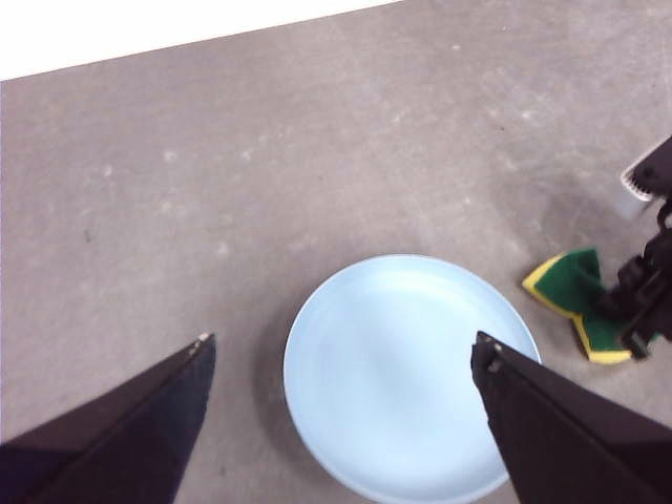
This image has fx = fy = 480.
In its own camera frame, must the tool tip rise or drop to point straight at the plate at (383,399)?
Answer: Down
How far is the plate from me, looking through this camera?
Answer: 37.8 centimetres
Does the sponge lie left or right of the jaws?
Answer: Right
Do we move right or left to line up with the plate?
Answer: Right
